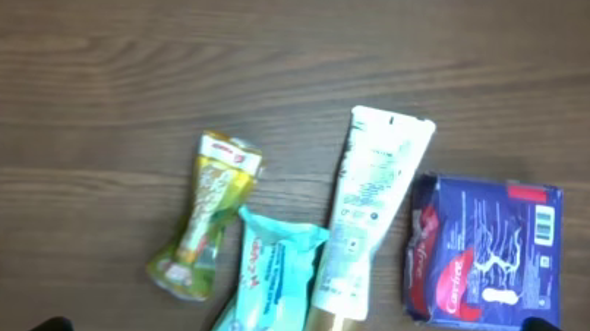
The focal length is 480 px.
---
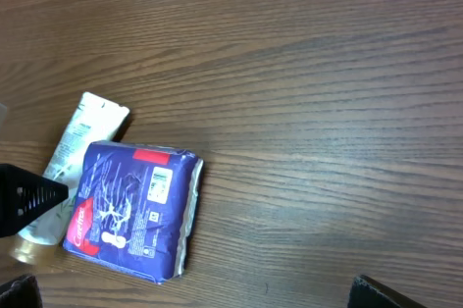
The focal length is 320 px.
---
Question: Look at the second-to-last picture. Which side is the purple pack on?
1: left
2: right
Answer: 2

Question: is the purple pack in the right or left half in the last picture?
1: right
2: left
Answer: 2

